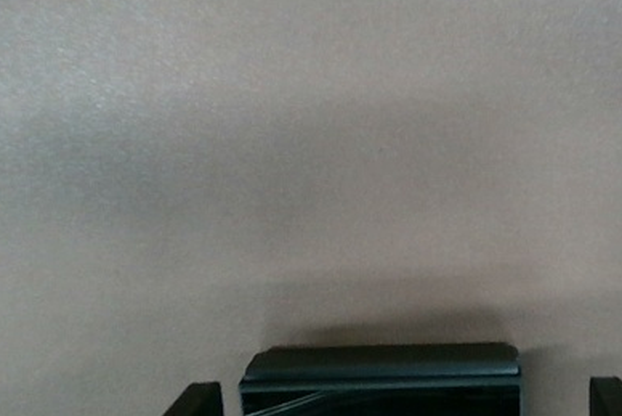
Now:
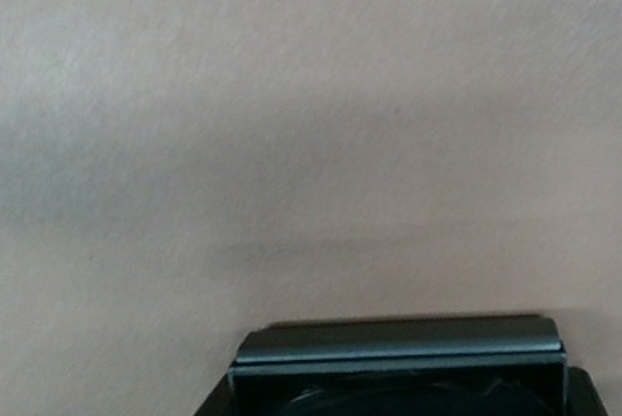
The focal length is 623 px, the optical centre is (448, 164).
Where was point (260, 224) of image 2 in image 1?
[265, 218]
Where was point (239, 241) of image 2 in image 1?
[246, 234]
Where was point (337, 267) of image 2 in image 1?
[335, 258]
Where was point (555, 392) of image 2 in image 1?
moved
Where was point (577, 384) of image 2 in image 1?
on the gripper
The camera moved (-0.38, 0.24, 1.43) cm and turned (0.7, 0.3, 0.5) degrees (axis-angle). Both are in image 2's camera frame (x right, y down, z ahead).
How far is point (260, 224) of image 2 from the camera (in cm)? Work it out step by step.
Same point in image 1: (265, 218)
Lens distortion: small
With the camera's turn undone = (265, 218) rotated by (-0.7, -0.3, -0.5) degrees = (262, 227)
Shift in y = 227 − 224 = 3 px, too small to triangulate
Depth ≈ 14.2 cm
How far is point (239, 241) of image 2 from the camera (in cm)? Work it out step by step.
Same point in image 1: (246, 234)
Lens distortion: small
With the camera's turn undone = (246, 234) rotated by (-0.7, -0.3, -0.5) degrees = (243, 244)
Shift in x = 243 − 239 = 4 px, too small to triangulate
Depth ≈ 14.3 cm
